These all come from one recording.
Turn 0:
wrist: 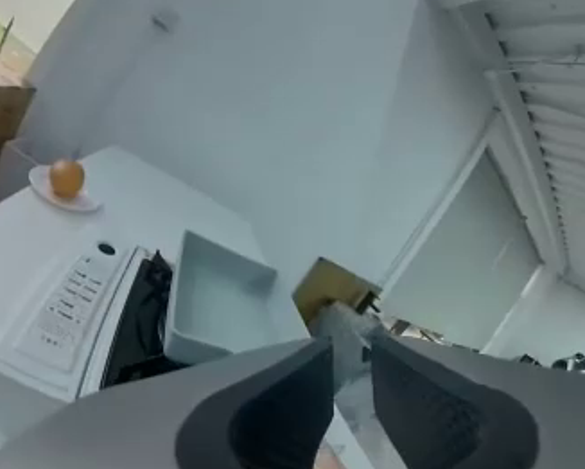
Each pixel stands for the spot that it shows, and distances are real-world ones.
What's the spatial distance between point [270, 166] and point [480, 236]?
approx 2.42 metres
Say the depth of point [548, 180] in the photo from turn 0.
Approximately 2.08 metres.
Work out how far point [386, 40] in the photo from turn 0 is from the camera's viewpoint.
It's about 1.17 metres away.
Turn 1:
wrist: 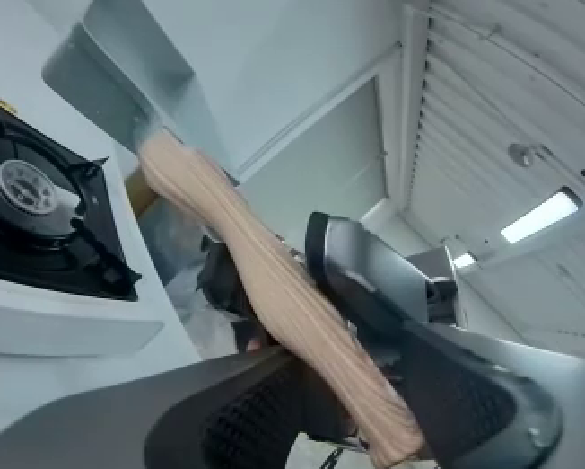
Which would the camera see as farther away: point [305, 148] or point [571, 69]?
Probably point [305, 148].
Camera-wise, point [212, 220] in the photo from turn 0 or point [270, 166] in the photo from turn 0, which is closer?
That's point [212, 220] in the photo from turn 0.
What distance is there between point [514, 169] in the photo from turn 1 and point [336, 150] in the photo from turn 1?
approx 1.82 metres
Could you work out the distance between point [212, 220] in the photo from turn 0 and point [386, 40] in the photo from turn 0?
Just about 1.27 metres.
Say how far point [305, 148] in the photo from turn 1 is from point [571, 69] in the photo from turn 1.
I'd say 2.17 metres.
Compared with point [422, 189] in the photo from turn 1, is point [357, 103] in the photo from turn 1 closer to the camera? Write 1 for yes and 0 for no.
1
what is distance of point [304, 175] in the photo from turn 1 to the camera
Roughly 2.78 metres.
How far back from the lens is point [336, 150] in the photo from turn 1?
It's roughly 2.78 metres from the lens.
